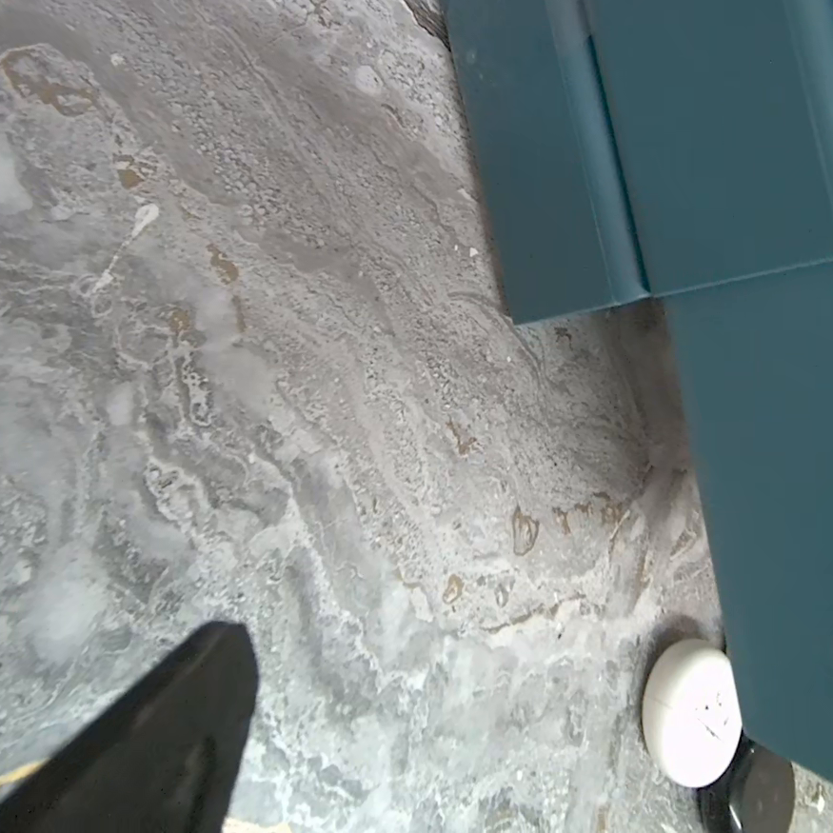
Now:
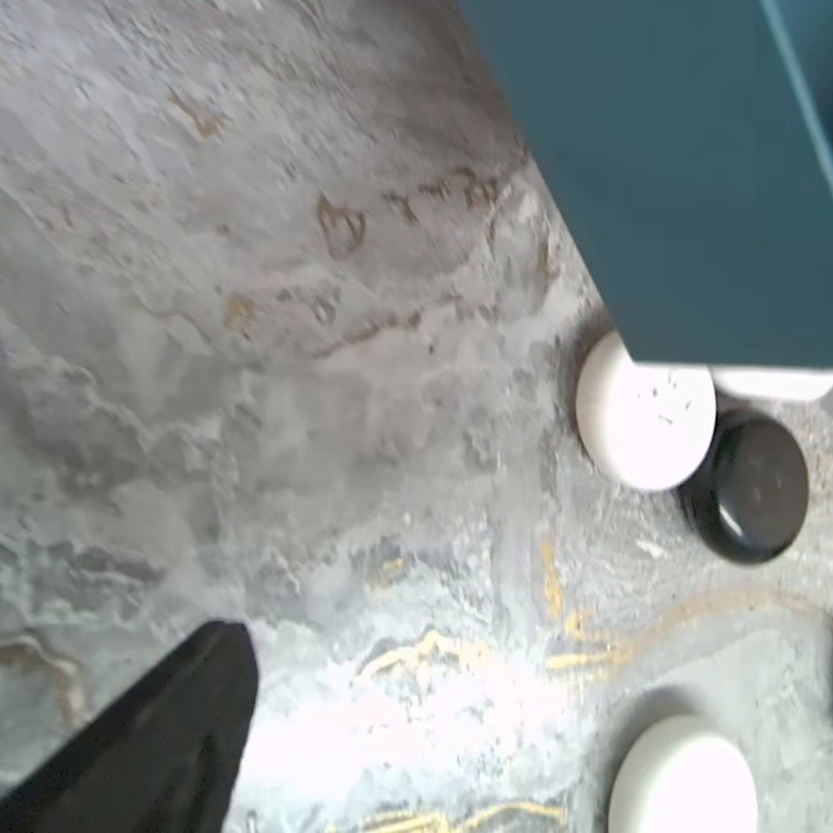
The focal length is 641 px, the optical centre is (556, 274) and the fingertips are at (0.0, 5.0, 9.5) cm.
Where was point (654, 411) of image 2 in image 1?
[703, 723]
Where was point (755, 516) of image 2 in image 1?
[755, 822]
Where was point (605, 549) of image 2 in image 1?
[639, 826]
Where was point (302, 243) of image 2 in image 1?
[499, 540]
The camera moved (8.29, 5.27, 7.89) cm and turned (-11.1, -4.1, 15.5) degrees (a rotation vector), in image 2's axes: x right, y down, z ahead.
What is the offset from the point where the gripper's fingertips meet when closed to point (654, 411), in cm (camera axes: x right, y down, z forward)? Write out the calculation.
Match in image 1: (703, 723)
Lens distortion: small
Corrected for the turn = (703, 723) rotated by (11.1, 4.1, -15.5) degrees = (825, 513)
Parallax in x = 825 − 654 = 171 px
Pixels from centre = 825 − 556 = 269 px
Depth = (focal length × move right − pixels from centre × move ahead) / parallax = (641 × 8.29 − 269 × 7.89) / 171 = (5313.89 − 2122.41) / 171 = 3191.48 / 171 = 18.7 cm
Right of the camera ≈ 2.9 cm
Down from the camera ≈ 3.7 cm
Offset = (right, down, depth) − fingertips = (2.9, 3.7, 18.7) − (0.0, 5.0, 9.5) = (2.9, -1.3, 9.2) cm
Between the fingers? no
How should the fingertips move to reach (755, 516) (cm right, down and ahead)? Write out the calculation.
Match in image 1: (755, 822)
Lens distortion: small
Corrected for the turn = (755, 822) rotated by (11.1, 4.1, -15.5) degrees = (890, 581)
Parallax in x = 890 − 755 = 135 px
Pixels from centre = 890 − 556 = 334 px
Depth = (focal length × move right − pixels from centre × move ahead) / parallax = (641 × 8.29 − 334 × 7.89) / 135 = (5313.89 − 2635.26) / 135 = 2678.63 / 135 = 19.8 cm
Right of the camera ≈ 6.2 cm
Down from the camera ≈ 7.0 cm
Offset = (right, down, depth) − fingertips = (6.2, 7.0, 19.8) − (0.0, 5.0, 9.5) = (6.2, 2.0, 10.3) cm
Between the fingers? no
